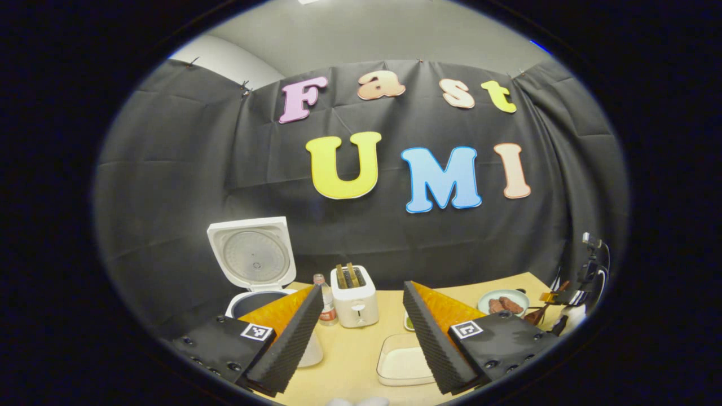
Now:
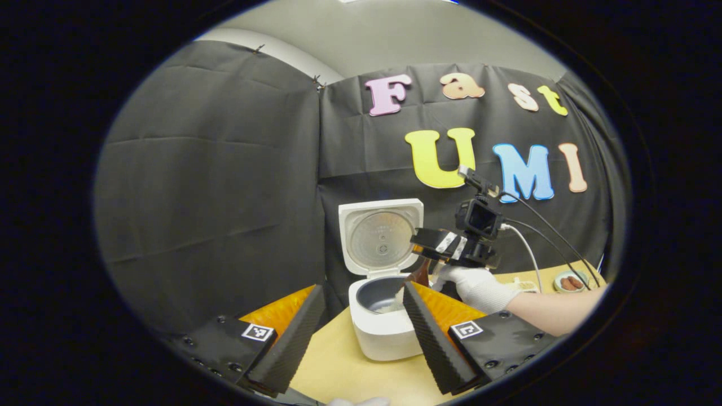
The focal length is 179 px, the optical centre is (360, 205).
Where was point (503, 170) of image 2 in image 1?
[412, 177]
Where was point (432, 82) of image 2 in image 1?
[352, 82]
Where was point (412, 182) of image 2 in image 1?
[310, 193]
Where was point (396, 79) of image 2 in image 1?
[312, 82]
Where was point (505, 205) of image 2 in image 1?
[415, 215]
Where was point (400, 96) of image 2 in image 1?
[312, 100]
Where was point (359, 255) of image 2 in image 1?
[237, 270]
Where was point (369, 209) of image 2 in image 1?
[234, 228]
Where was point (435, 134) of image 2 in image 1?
[337, 140]
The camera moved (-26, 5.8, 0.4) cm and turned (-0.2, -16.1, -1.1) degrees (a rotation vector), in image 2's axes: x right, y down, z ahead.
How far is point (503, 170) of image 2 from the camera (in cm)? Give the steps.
Match in image 1: (412, 177)
Lens distortion: too large to triangulate
Depth ≈ 66.3 cm
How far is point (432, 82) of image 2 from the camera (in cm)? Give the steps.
Match in image 1: (352, 82)
Lens distortion: too large to triangulate
Depth ≈ 77.2 cm
